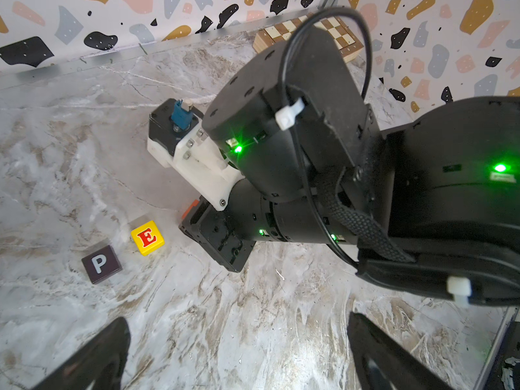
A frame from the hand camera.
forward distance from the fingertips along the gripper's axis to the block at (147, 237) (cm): 15
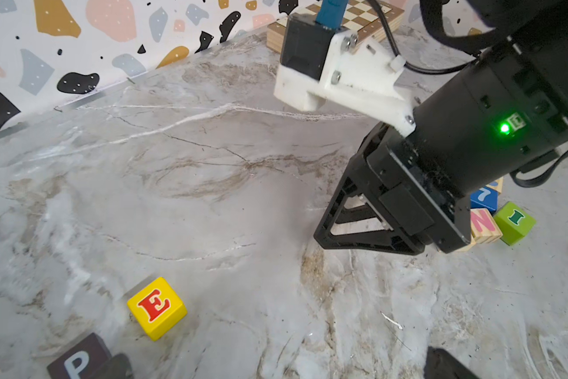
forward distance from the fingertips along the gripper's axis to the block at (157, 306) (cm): 9
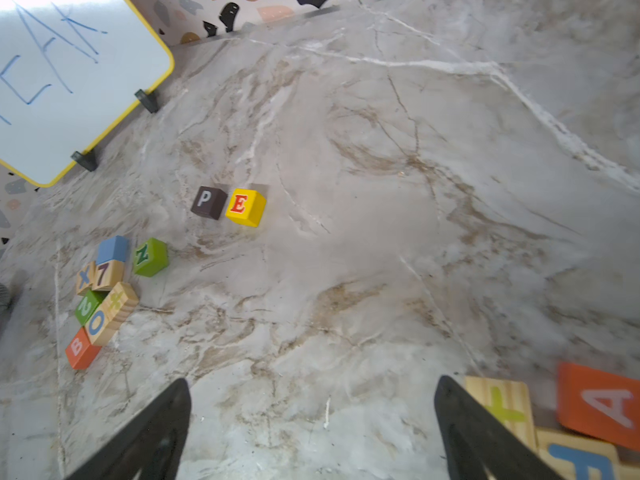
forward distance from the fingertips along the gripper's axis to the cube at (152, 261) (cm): 18
